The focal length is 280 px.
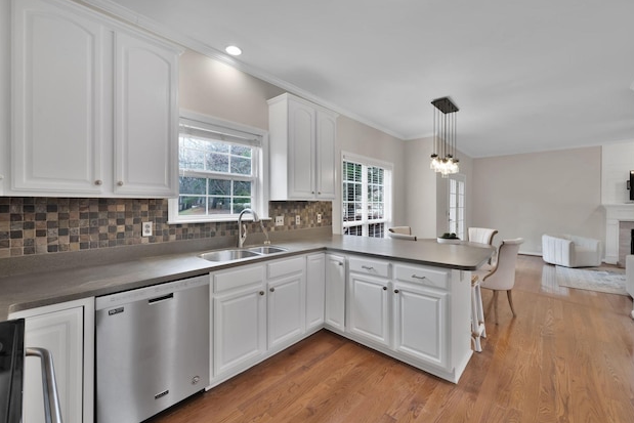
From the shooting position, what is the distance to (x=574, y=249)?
557cm

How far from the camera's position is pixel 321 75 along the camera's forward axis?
2.93m

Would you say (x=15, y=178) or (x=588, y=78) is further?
(x=588, y=78)

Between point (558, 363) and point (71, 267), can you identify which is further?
point (558, 363)

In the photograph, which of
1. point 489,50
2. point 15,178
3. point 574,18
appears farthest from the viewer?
point 489,50

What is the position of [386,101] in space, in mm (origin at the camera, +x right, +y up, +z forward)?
(911, 1429, 3678)

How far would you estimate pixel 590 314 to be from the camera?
10.6 ft

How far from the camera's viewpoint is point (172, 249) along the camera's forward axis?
226 centimetres

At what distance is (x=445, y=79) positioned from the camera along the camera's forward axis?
3003 mm

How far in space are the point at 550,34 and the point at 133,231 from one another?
3.50 m

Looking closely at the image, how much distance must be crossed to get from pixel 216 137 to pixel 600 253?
7503 millimetres

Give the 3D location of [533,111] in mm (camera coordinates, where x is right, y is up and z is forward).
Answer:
(3091, 1435, 4019)

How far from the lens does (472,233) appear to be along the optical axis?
455 centimetres

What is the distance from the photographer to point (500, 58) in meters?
2.58

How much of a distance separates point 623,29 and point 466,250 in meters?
2.01

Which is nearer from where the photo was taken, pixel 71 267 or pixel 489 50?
pixel 71 267

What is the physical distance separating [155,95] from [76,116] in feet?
1.54

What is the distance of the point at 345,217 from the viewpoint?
13.7 ft

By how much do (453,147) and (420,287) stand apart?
4.79 metres

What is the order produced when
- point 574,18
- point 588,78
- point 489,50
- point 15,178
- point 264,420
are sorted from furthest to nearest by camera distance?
point 588,78
point 489,50
point 574,18
point 264,420
point 15,178

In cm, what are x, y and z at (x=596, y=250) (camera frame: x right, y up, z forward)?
(551, -76, 556)

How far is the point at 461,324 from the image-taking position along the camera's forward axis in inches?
83.2

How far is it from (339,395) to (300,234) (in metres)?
1.74
